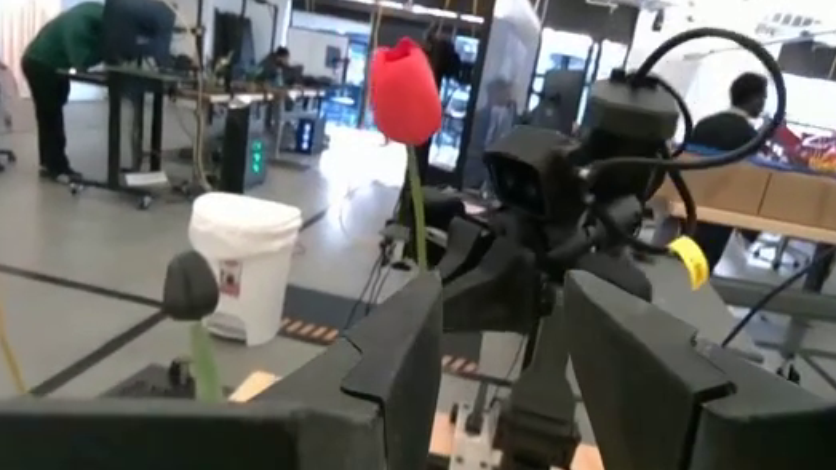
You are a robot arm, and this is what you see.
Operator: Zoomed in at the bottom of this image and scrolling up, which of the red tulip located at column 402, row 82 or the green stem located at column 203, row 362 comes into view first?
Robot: the green stem
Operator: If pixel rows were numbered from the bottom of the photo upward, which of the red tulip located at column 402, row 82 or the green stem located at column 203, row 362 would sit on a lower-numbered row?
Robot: the green stem
